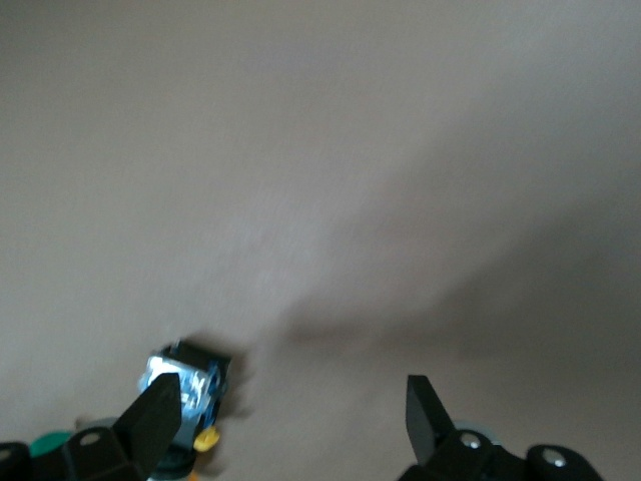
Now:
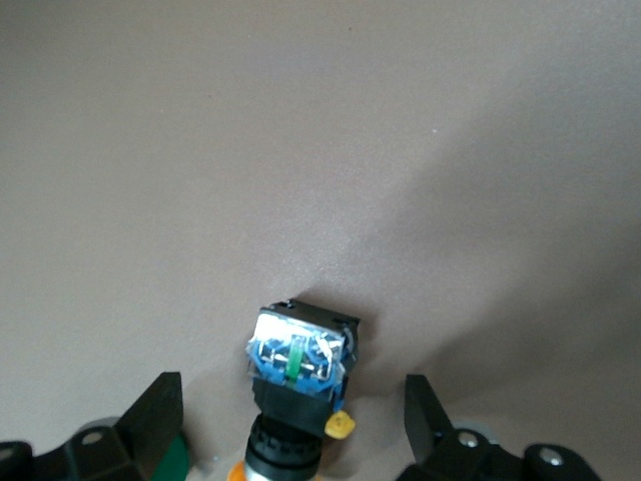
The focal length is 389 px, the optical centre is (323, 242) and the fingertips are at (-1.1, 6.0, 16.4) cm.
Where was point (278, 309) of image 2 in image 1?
[165, 351]
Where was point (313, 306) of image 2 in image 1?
[194, 347]
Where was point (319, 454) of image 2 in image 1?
[193, 460]
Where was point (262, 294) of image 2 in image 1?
[158, 332]
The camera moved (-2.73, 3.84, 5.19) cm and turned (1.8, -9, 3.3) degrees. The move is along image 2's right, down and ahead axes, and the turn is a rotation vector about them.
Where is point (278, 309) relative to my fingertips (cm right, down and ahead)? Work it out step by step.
Match in image 1: (165, 351)
Lens distortion: small
Corrected for the turn = (165, 351) rotated by (-1.8, 9, -3.3) degrees = (238, 366)
Shift in y = 366 - 309 = 57 px
Pixels from centre = 366 - 242 = 124 px
Depth = (focal length * move down - pixels from centre * move ahead) / shift = (389 * 3.84 - 124 * 5.19) / 57 = (1493.76 - 643.56) / 57 = 850.2 / 57 = 14.9 cm
Right of the camera = (x - centre x) * depth / focal length = (278 - 323) * 14.9 / 389 = -1.7 cm
Down from the camera = (y - centre y) * depth / focal length = (309 - 242) * 14.9 / 389 = 2.6 cm
From the fingertips = (right, down, depth) - fingertips = (-1.7, 2.6, 14.9) - (-1.1, 6.0, 16.4) = (-0.6, -3.4, -1.5) cm
Would closing now pinch that exact spot? no
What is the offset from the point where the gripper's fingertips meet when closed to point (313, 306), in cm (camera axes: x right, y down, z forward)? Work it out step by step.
Match in image 1: (194, 347)
Lens distortion: small
Corrected for the turn = (194, 347) rotated by (-1.8, 9, -3.3) degrees = (264, 361)
Shift in y = 361 - 306 = 55 px
Pixels from centre = 361 - 242 = 119 px
Depth = (focal length * move down - pixels from centre * move ahead) / shift = (389 * 3.84 - 119 * 5.19) / 55 = (1493.76 - 617.61) / 55 = 876.15 / 55 = 15.9 cm
Right of the camera = (x - centre x) * depth / focal length = (313 - 323) * 15.9 / 389 = -0.4 cm
Down from the camera = (y - centre y) * depth / focal length = (306 - 242) * 15.9 / 389 = 2.6 cm
From the fingertips = (right, down, depth) - fingertips = (-0.4, 2.6, 15.9) - (-1.1, 6.0, 16.4) = (0.7, -3.4, -0.5) cm
Would closing now pinch that exact spot? no
